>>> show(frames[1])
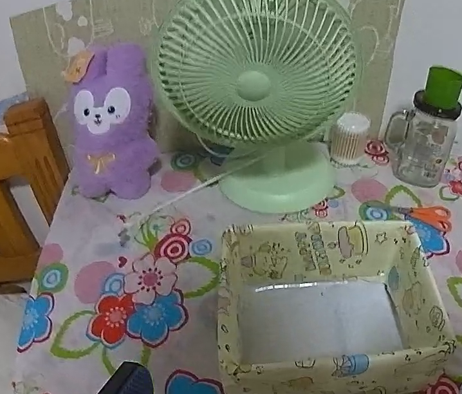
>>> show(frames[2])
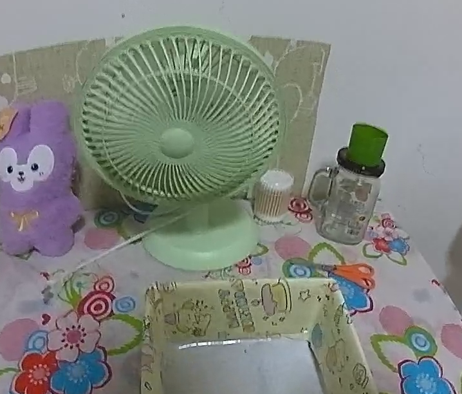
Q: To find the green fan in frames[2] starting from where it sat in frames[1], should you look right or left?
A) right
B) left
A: B
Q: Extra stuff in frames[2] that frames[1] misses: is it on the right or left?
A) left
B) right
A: B
